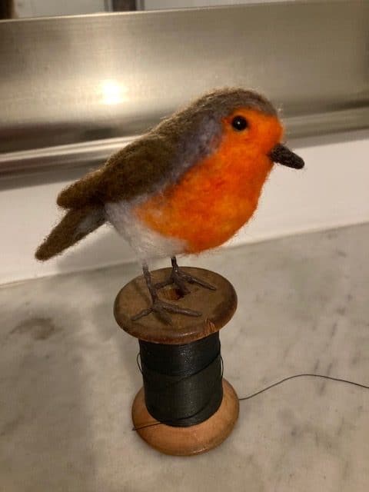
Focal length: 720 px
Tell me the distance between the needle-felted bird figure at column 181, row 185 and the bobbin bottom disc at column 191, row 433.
Around 8.9 cm
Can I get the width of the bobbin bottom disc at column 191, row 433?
Around 3.2 cm
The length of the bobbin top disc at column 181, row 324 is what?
Around 3.8 cm
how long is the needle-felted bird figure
Around 7.4 cm
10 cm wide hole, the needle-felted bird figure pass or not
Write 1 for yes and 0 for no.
1
